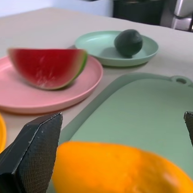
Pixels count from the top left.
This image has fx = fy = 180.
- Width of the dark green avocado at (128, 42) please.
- I'd estimate 0.060 m.
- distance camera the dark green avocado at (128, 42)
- Approximately 0.378 m.
